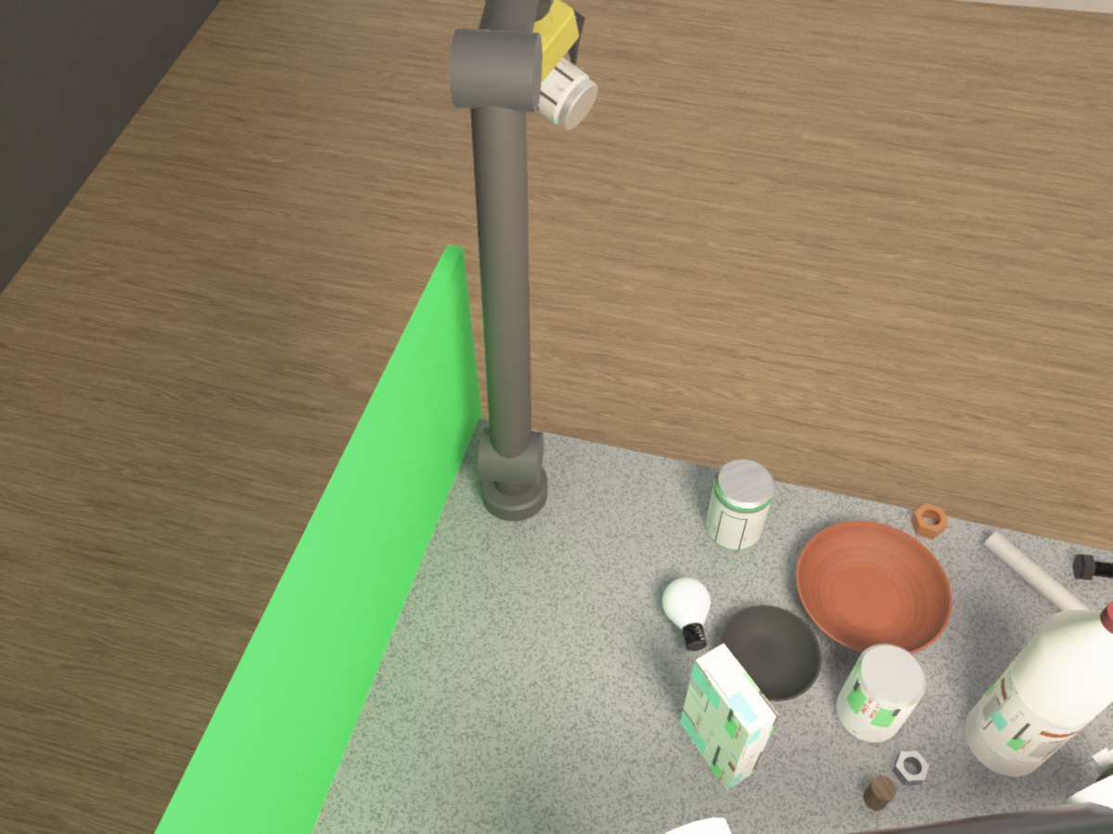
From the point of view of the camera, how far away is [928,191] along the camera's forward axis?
121.30 inches

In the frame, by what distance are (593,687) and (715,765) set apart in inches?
6.61

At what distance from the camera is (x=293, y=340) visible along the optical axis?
2718 millimetres

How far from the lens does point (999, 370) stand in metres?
2.63

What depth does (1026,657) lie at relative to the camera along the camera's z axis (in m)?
0.98

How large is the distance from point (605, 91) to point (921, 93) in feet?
3.58

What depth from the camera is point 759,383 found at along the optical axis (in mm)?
2608

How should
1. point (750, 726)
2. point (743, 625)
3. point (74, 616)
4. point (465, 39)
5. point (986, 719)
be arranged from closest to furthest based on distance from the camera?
point (465, 39), point (750, 726), point (986, 719), point (743, 625), point (74, 616)

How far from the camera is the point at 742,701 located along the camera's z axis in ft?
3.20

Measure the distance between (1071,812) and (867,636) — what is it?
1.458 feet

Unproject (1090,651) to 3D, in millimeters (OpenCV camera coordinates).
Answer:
(492, 217, 908)

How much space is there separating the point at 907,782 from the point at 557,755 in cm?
38.8

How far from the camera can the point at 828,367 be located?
2.64 meters

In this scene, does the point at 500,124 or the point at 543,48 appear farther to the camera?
the point at 543,48

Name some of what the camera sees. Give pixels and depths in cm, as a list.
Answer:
- can [739, 503]: 119.9 cm

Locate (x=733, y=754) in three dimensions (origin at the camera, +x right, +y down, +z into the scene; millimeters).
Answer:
(184, 352, 1025)

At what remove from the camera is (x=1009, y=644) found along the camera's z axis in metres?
1.20

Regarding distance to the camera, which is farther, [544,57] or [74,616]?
[74,616]
